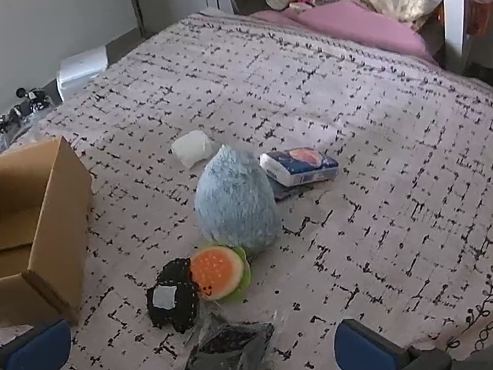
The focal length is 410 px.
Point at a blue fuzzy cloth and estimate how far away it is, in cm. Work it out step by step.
Location: (237, 212)
Endpoints: (219, 149), (249, 254)
Size in pixels = sqrt((249 - 219)**2 + (254 - 149)**2) = 109 px
Physical size ~ 9.6 cm
Depth = focal length * physical size / size in pixels = 410 * 9.6 / 109 = 36.1 cm
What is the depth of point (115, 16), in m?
1.618
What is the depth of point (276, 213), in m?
0.359
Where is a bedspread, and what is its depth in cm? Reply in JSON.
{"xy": [442, 232], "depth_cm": 36.6}
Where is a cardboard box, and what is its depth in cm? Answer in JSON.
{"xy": [6, 252], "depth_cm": 47.2}
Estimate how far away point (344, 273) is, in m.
0.361
